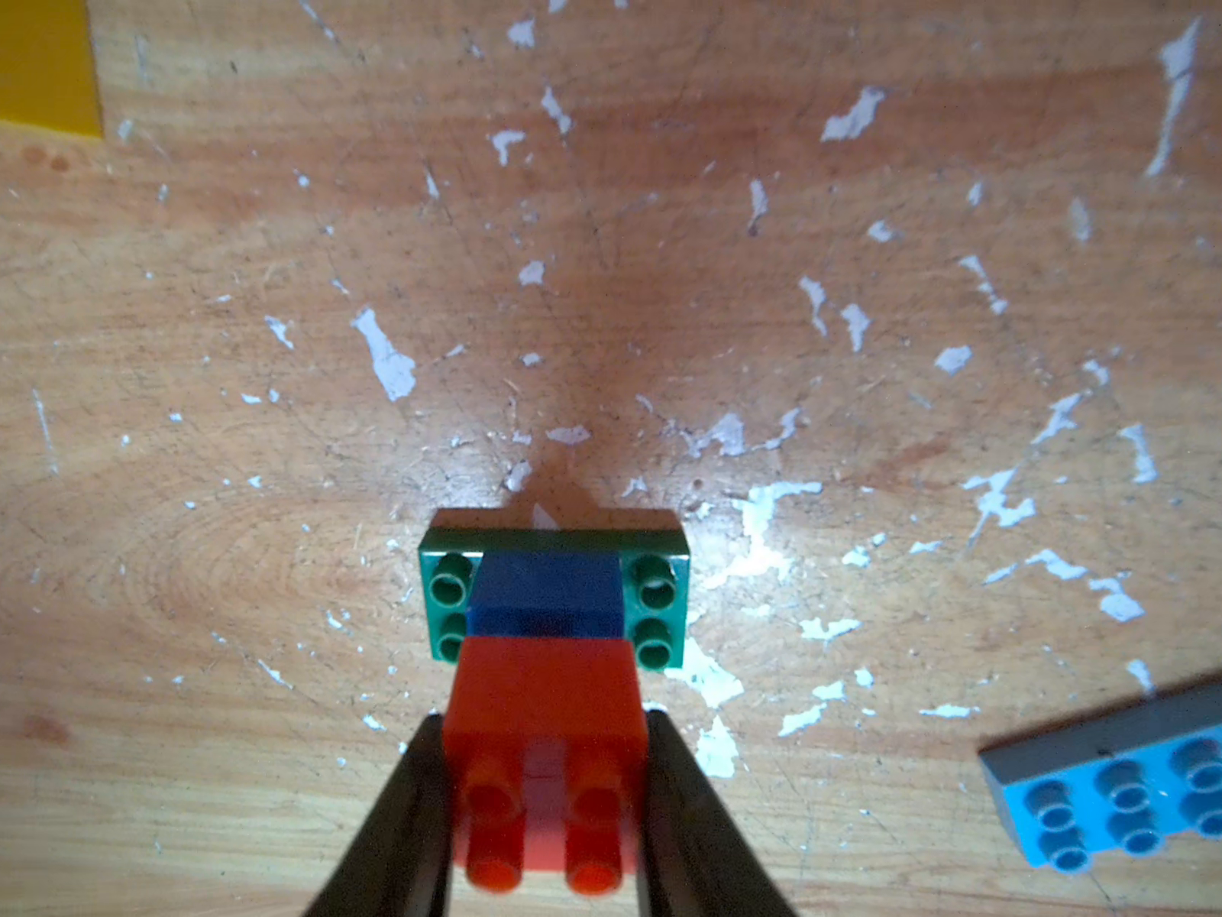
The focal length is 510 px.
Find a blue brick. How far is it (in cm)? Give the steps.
Pixel: (543, 594)
Endpoints: (471, 593), (623, 595)
Size in pixels = sqrt((623 - 471)^2 + (595 - 593)^2) = 152 px
True size ≈ 3.0 cm
Distance = focal length * true size / size in pixels = 510 * 3.0 / 152 = 10.1 cm
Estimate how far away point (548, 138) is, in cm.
9.9
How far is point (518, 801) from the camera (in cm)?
7.1
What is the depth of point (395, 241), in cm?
10.8
